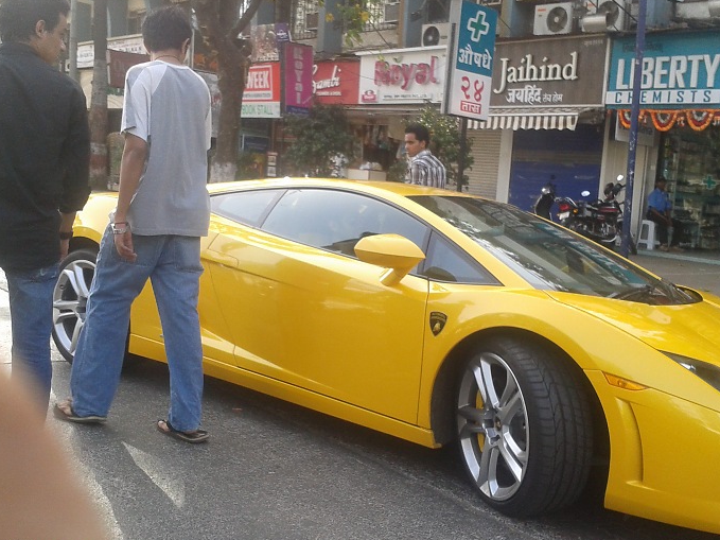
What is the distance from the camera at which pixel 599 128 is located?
16.6 meters

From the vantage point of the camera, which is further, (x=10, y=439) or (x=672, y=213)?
(x=672, y=213)

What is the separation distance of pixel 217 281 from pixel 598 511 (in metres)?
2.10

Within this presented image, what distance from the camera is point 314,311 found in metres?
3.88

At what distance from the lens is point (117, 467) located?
136 inches

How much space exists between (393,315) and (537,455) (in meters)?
0.86

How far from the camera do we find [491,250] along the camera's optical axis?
3659mm

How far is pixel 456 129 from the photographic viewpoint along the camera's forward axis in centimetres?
1387

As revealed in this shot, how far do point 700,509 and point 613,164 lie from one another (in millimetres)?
14328

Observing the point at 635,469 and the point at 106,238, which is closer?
the point at 635,469

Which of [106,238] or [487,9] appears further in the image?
[487,9]

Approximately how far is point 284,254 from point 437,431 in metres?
1.18

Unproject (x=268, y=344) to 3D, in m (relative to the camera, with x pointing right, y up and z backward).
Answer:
(-0.43, -0.35, -4.08)

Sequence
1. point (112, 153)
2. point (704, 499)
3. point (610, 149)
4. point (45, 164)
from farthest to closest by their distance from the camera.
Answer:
point (112, 153) → point (610, 149) → point (45, 164) → point (704, 499)

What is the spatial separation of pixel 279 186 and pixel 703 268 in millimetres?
10608

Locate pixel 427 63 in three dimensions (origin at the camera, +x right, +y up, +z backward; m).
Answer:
(1.39, 4.24, -17.76)

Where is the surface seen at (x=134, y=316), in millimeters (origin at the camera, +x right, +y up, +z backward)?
(-1196, -247, -4648)

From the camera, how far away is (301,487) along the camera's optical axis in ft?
11.2

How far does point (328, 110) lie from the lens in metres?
18.5

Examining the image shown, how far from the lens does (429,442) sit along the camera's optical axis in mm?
3473

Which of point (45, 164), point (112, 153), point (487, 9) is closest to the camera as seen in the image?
point (45, 164)

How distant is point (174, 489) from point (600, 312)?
1.71 metres

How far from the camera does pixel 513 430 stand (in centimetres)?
322
